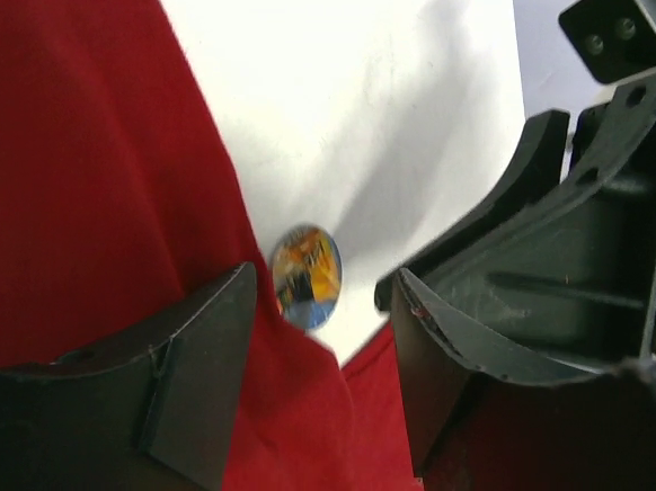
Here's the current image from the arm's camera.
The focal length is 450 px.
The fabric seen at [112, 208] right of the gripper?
no

